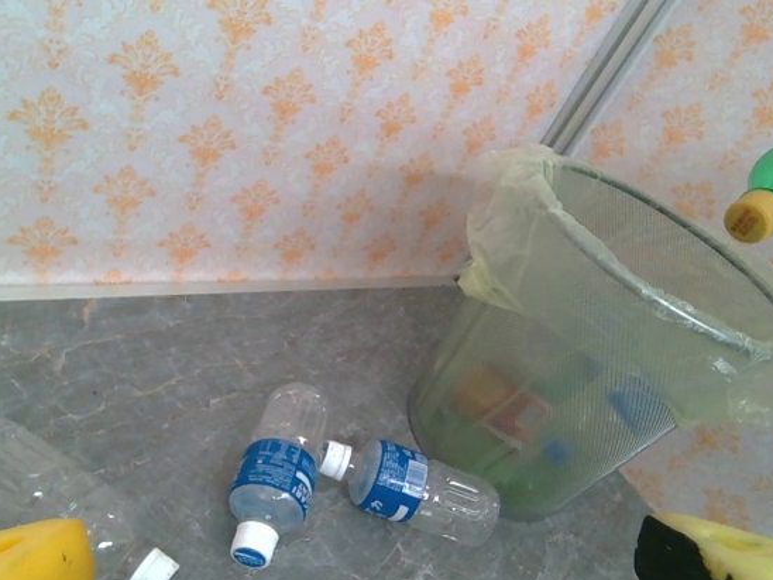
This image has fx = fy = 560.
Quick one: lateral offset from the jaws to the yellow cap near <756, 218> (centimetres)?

24.6 centimetres right

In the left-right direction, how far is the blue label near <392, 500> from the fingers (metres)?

0.028 metres right

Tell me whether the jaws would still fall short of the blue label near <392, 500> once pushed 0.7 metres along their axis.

No

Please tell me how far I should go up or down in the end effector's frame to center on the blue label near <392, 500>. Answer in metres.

0.253 metres down

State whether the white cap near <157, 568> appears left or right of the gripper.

Left

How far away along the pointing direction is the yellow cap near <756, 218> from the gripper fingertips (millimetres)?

275 millimetres

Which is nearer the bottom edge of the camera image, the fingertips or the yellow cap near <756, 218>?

The fingertips

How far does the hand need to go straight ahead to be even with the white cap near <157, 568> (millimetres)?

184 millimetres

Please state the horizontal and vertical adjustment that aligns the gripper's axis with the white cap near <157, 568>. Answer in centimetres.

13.0 centimetres left, 21.4 centimetres down

